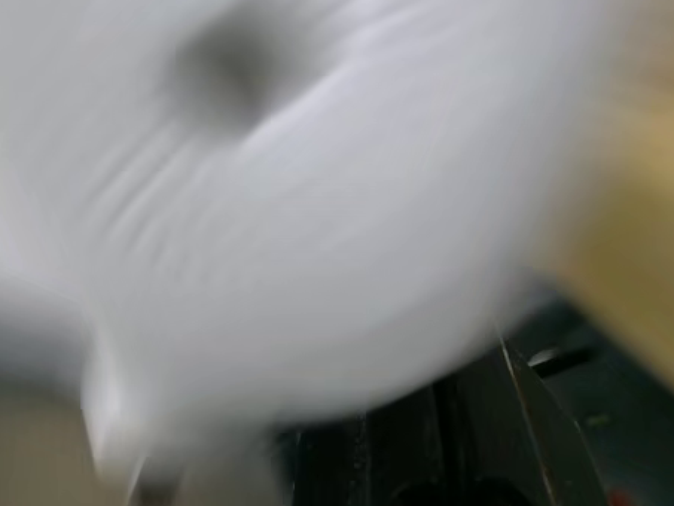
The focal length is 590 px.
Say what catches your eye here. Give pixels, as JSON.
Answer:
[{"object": "heater", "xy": [262, 140]}]

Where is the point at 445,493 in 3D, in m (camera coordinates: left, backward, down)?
(-0.011, -0.061, 0.025)

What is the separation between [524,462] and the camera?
0.197 ft

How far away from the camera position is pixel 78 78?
0.256 ft

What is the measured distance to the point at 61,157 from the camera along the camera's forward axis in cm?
8.3

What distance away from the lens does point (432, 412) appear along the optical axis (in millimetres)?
65

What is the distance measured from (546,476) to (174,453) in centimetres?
4.5

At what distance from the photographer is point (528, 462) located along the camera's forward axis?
0.197 feet

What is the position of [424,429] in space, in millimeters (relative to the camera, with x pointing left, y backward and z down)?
(-10, -63, 19)

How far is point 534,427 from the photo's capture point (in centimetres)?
6.4

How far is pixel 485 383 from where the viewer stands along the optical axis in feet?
0.222

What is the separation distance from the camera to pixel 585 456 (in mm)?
64
